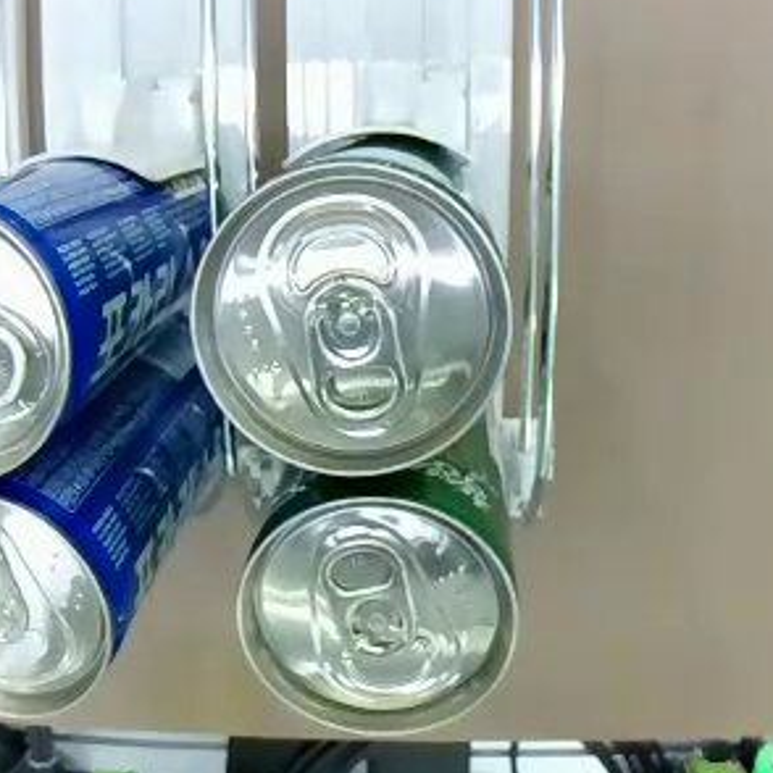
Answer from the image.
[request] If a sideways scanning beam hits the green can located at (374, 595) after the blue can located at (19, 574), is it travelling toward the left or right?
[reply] right
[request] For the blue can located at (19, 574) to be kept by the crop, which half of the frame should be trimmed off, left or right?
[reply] right
